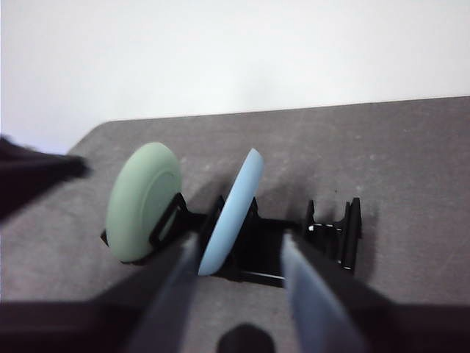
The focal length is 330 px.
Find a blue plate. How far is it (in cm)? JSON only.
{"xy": [233, 212], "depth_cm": 39.5}
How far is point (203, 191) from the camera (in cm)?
69.3
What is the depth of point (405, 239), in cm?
48.4
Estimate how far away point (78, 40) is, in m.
0.903
